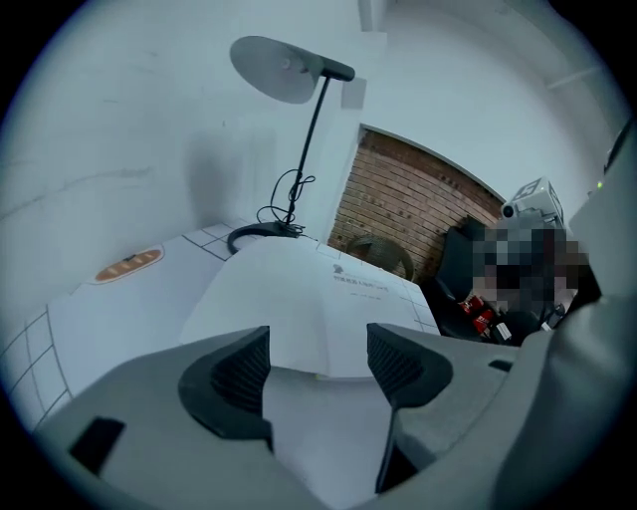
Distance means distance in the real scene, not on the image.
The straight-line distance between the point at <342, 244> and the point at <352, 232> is 14.9 cm.
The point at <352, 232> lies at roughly 132.9 cm from the camera.
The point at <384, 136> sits 95.8 cm from the camera.
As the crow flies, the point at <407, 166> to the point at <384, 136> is 29.9 cm.
